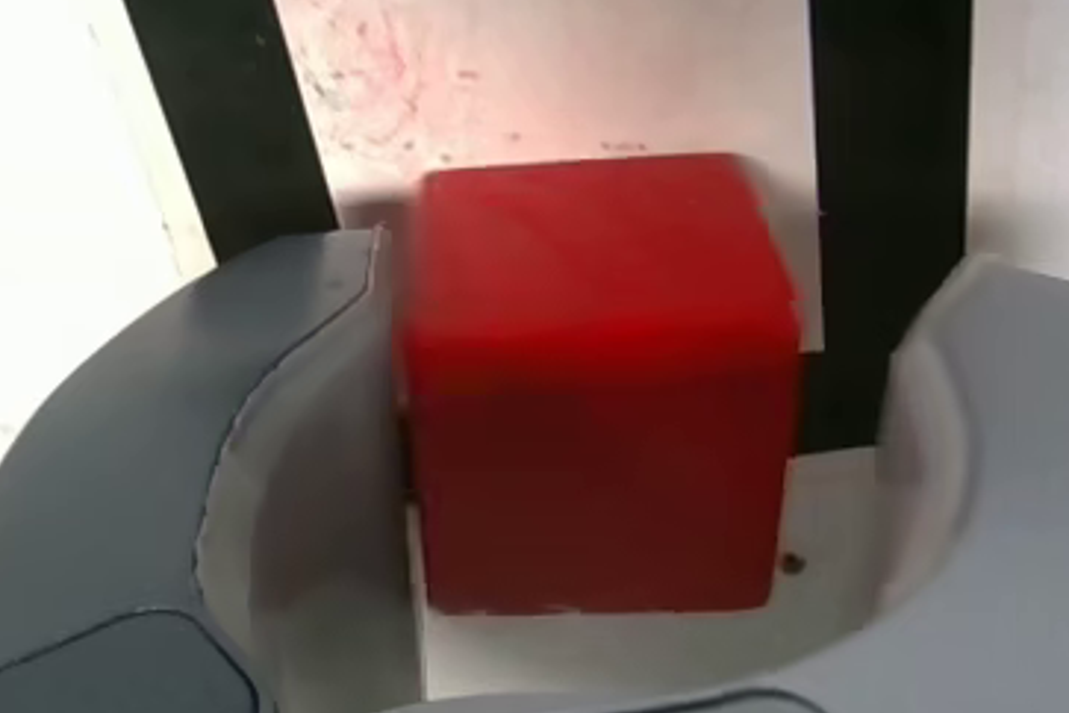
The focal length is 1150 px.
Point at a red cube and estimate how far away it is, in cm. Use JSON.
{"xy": [599, 304], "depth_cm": 11.5}
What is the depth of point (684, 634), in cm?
18.5
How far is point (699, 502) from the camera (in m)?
0.119
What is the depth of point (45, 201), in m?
0.155
